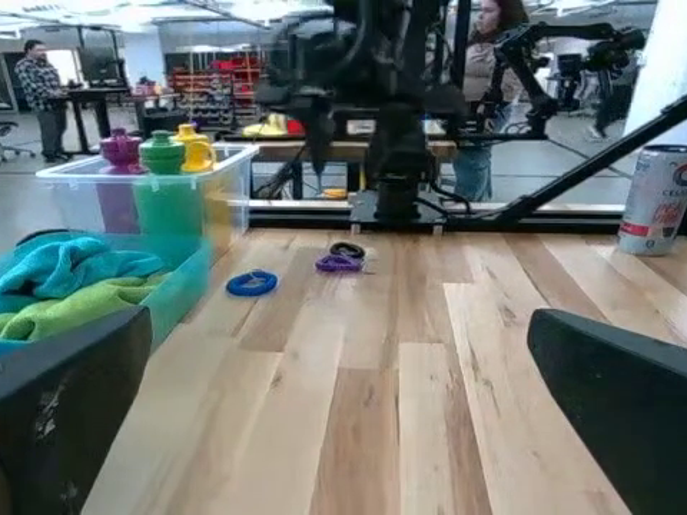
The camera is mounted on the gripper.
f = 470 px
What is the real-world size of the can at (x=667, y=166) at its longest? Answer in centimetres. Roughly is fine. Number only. 15
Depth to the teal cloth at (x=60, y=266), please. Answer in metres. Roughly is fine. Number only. 0.45
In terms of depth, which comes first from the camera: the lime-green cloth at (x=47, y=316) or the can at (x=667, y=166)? lime-green cloth
